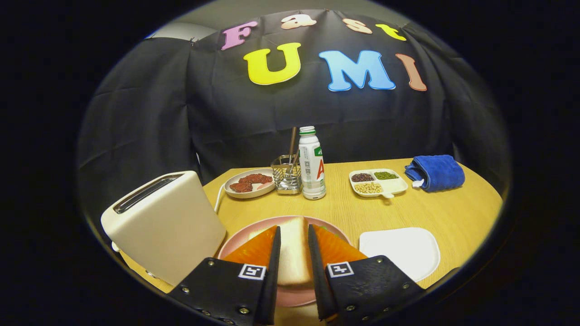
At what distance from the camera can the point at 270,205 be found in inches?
15.84

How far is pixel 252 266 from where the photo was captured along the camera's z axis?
6.5 centimetres

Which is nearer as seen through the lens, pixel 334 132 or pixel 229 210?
pixel 229 210

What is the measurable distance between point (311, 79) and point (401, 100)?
488 millimetres

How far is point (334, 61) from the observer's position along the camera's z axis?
0.546 metres

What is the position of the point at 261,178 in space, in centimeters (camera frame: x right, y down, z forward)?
(-12.6, 4.1, 56.1)

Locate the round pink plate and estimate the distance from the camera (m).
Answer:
(240, 240), 0.229 m

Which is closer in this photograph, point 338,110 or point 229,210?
point 229,210

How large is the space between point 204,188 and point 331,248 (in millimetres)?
632

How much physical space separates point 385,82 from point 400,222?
733mm

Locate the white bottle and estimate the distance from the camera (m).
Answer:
(311, 163), 0.362 m

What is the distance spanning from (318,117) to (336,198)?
470 mm

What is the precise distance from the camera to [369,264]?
0.197ft

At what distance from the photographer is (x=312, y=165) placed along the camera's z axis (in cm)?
36.4

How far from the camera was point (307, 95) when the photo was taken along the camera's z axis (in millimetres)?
637

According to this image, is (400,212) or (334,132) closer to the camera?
(400,212)

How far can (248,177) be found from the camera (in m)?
0.577

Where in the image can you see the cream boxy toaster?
(167, 222)

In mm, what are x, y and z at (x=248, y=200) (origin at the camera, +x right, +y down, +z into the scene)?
(-144, 114, 436)

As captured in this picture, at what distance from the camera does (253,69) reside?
0.616 m
